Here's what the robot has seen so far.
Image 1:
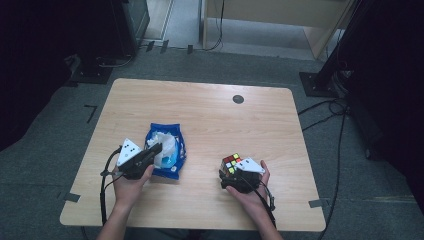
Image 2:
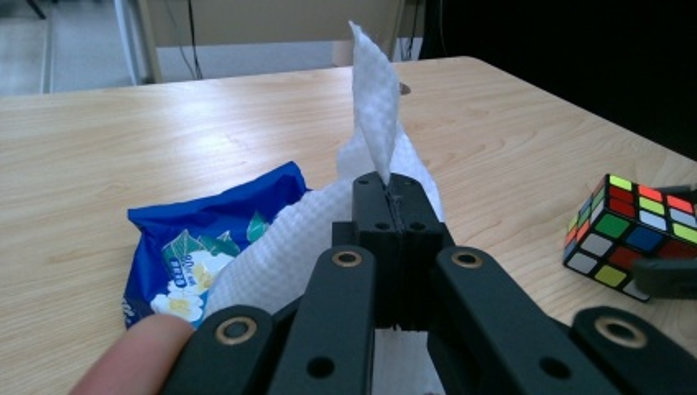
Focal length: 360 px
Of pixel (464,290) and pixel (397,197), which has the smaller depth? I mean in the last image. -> Pixel (464,290).
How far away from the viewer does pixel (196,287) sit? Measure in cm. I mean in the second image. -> Approximately 17.6 cm.
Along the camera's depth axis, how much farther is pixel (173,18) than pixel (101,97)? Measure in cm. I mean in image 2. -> Approximately 95.2 cm.
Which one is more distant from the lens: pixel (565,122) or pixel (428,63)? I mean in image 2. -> Pixel (428,63).
